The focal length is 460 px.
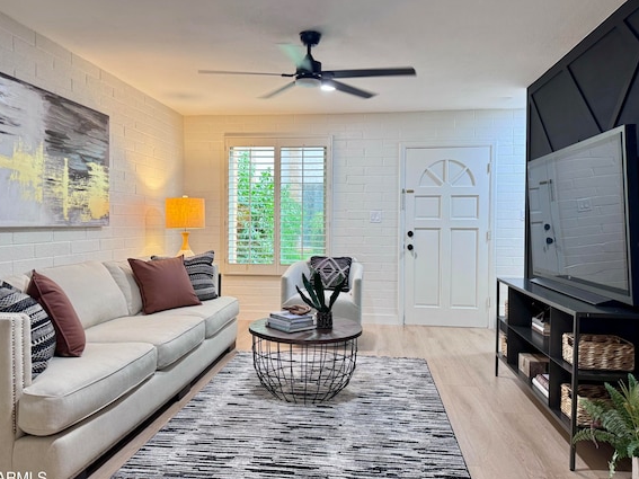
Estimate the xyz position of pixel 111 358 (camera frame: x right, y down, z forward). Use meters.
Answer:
(-1.04, 0.60, 2.30)

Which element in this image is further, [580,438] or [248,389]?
[248,389]

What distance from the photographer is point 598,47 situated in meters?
2.87

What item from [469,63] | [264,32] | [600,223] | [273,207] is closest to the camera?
[600,223]

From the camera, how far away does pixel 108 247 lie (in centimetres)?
394

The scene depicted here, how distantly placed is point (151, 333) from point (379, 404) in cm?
152

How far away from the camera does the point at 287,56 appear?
135 inches

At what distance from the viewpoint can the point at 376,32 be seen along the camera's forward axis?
297 cm

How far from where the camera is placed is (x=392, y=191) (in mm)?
5298

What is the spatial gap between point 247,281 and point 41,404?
3669mm

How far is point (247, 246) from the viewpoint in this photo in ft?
18.0

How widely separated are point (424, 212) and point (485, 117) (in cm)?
125

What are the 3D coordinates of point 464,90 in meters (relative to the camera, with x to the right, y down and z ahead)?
(1.38, -1.42, 4.37)

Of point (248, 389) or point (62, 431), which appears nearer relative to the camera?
point (62, 431)

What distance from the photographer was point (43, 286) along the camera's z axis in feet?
7.88

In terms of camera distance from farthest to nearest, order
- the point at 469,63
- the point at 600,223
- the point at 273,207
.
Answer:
the point at 273,207
the point at 469,63
the point at 600,223

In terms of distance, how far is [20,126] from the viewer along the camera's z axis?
9.35 feet

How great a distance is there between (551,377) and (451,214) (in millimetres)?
2778

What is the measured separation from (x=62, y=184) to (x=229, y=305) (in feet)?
5.14

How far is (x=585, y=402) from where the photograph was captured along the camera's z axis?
85.9 inches

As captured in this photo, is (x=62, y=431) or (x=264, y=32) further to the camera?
(x=264, y=32)

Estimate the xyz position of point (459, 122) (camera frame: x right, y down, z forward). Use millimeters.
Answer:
(1575, -1323, 5173)

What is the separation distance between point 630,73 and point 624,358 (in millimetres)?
1526
